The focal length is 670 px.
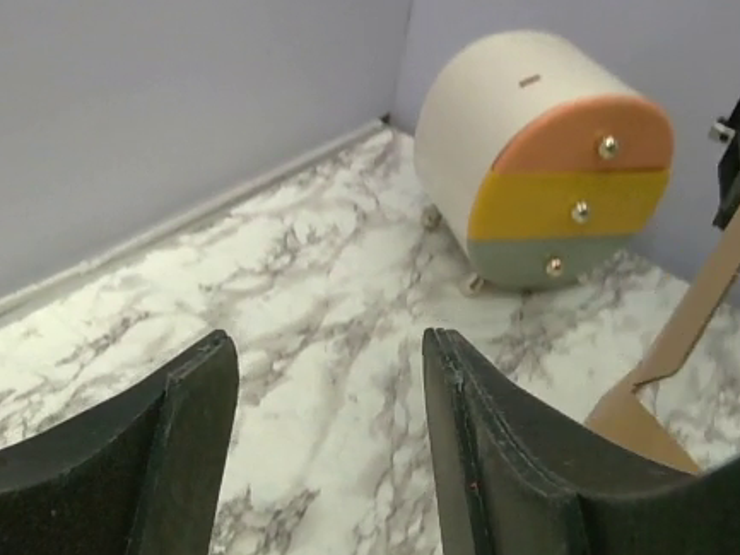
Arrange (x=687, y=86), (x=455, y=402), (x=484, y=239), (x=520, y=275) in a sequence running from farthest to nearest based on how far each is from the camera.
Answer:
(x=687, y=86)
(x=520, y=275)
(x=484, y=239)
(x=455, y=402)

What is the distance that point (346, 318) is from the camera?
27.89 inches

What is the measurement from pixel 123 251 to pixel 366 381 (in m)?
0.30

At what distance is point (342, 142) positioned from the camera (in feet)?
3.21

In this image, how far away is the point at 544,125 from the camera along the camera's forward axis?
2.018 ft

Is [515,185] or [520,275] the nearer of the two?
[515,185]

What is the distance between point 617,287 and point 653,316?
5.5cm

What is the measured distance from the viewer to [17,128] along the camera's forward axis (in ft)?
1.89

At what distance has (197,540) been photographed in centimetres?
10.9

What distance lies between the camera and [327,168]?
3.016 feet

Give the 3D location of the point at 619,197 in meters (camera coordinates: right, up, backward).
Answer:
(0.260, 0.084, -0.699)

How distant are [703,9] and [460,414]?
81.6 centimetres

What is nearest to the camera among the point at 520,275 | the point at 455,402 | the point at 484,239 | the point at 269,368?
the point at 455,402

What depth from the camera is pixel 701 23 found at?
759 mm

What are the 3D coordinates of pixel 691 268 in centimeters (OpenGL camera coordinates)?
(42.6, 1.2, -88.8)

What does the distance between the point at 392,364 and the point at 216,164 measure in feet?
1.11

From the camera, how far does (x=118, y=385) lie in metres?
0.60

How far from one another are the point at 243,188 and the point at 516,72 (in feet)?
1.21

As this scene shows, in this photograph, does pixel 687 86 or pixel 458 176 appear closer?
pixel 458 176

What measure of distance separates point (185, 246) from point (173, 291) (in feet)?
0.24

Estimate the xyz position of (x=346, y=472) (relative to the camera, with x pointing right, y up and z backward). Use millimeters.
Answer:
(-20, -165, -571)

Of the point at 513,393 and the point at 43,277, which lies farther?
the point at 43,277

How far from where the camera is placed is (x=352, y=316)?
0.71m
